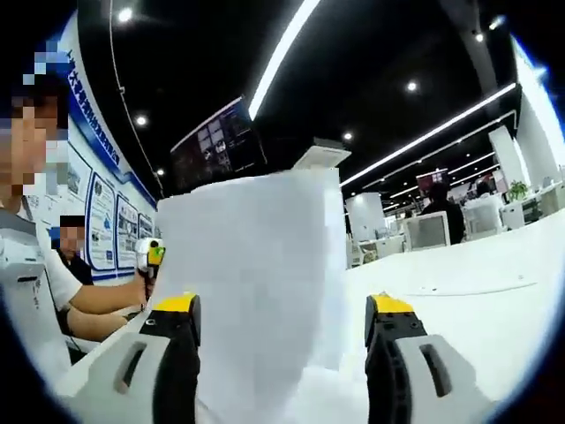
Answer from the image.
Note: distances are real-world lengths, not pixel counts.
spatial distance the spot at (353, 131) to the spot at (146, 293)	383 cm
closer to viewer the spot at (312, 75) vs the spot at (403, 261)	the spot at (403, 261)
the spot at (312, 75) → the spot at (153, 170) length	364 cm
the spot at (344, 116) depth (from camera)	279 cm
